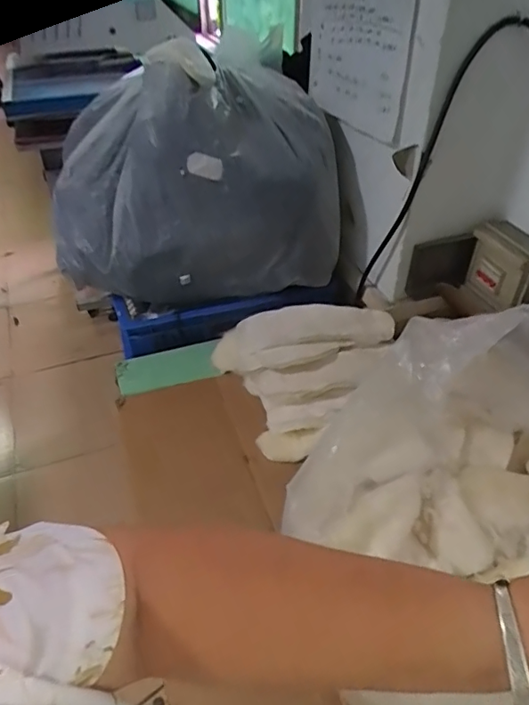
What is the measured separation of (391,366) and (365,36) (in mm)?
603

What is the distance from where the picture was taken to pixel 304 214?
37.85 inches

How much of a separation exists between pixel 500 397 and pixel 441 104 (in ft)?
1.513

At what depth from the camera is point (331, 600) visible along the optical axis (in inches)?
10.59

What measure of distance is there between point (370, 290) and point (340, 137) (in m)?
0.304

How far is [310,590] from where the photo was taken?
27.4 centimetres

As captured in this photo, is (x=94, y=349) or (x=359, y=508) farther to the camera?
(x=94, y=349)

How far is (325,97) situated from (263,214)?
1.032 feet

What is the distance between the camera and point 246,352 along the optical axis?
955 millimetres

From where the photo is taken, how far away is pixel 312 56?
102.6cm

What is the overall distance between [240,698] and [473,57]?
89.6cm

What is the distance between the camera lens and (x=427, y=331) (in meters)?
0.557

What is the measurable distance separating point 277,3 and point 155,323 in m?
1.146

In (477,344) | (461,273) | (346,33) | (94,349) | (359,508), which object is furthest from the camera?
(94,349)

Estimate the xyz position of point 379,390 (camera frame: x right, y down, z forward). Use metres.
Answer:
(0.134, 0.044, 0.607)

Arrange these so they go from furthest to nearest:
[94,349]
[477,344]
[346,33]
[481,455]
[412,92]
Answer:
[94,349]
[346,33]
[412,92]
[481,455]
[477,344]

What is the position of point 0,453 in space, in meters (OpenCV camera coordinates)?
(-1.027, 0.393, 2.033)

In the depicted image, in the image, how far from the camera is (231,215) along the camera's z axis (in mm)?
917

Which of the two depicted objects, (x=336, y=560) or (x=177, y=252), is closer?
(x=336, y=560)

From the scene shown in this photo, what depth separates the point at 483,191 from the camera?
979 millimetres

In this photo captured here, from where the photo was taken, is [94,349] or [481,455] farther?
[94,349]

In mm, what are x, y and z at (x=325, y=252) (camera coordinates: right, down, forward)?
(119, -196, 1020)

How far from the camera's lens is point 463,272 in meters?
1.015
